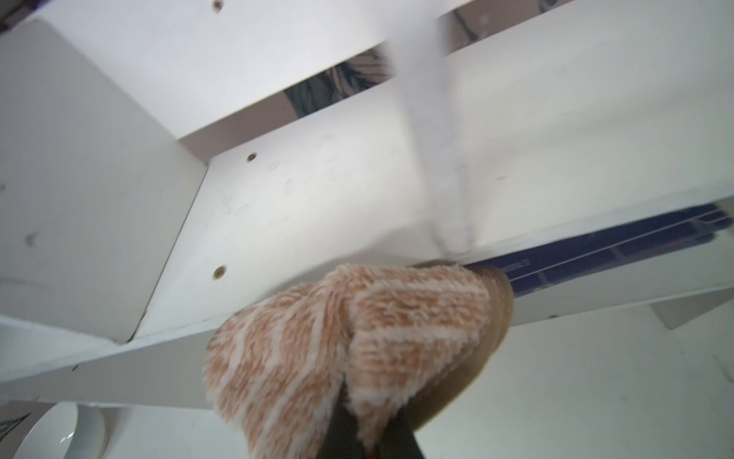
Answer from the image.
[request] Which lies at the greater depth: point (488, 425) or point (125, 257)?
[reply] point (488, 425)
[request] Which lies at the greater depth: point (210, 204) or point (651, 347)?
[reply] point (651, 347)
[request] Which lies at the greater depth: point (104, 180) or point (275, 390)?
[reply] point (104, 180)
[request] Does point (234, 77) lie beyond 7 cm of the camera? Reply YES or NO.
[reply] YES
